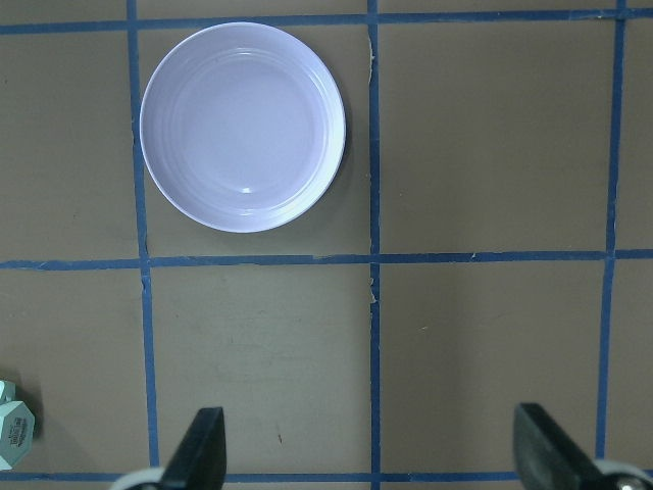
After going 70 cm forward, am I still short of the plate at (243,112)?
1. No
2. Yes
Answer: 1. No
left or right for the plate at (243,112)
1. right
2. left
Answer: 2. left
